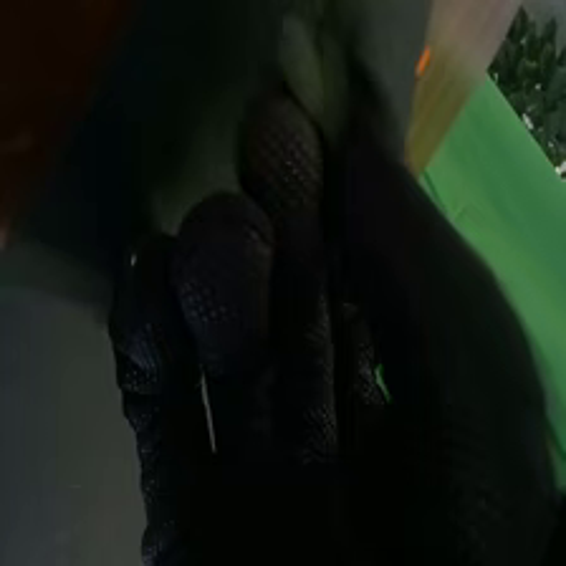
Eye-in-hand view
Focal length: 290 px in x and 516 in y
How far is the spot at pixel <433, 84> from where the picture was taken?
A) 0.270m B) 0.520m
A
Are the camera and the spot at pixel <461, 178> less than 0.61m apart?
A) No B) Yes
A
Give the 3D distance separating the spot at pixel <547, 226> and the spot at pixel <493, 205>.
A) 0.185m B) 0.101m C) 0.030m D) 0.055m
A
